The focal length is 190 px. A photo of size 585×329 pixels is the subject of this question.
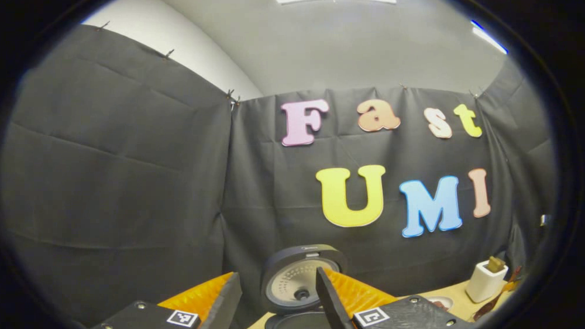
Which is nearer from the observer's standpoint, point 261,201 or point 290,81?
point 261,201

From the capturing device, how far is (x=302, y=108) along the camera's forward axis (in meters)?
1.230

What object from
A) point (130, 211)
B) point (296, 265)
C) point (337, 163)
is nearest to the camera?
point (296, 265)

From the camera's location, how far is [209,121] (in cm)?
114.0

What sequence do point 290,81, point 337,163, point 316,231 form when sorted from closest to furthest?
point 316,231, point 337,163, point 290,81

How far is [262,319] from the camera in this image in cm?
51.6

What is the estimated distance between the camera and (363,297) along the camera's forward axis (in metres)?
0.088

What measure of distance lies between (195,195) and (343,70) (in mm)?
2747

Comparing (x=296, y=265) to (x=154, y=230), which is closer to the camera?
(x=296, y=265)

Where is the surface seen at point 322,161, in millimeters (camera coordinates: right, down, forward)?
(165, -18, 1035)

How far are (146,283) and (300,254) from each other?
27.76 inches

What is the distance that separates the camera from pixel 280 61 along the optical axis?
2443 mm

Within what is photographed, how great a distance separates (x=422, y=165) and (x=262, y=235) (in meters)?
0.988

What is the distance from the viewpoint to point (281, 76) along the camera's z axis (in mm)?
2771

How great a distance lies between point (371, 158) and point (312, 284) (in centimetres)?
76.8

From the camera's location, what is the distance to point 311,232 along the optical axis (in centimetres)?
87.9

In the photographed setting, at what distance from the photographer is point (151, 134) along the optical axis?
70.9 centimetres

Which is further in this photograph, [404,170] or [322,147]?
[322,147]

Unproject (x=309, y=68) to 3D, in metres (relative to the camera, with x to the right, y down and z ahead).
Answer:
(0.293, -1.693, 2.536)

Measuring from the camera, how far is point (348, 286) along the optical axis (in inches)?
4.26

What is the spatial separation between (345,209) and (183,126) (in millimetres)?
1023

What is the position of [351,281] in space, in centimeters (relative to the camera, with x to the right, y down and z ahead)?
(4.9, 10.3, 11.5)

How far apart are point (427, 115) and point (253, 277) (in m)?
1.546
